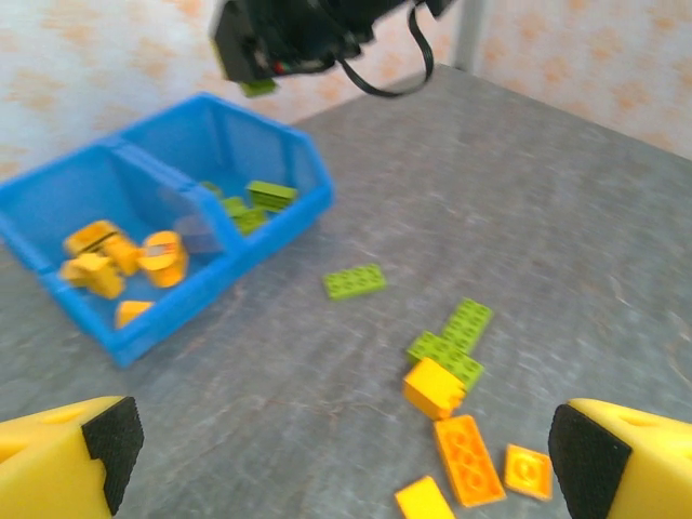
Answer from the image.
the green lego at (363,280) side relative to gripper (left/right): right
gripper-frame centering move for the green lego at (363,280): 1.9 cm to the right, 15.6 cm down
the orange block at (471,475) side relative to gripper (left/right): right
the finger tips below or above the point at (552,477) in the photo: above
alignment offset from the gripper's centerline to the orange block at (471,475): 9.8 cm to the right, 21.9 cm down
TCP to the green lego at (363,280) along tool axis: 35.1 cm
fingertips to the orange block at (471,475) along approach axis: 15.3 cm
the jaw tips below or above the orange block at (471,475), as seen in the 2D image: above
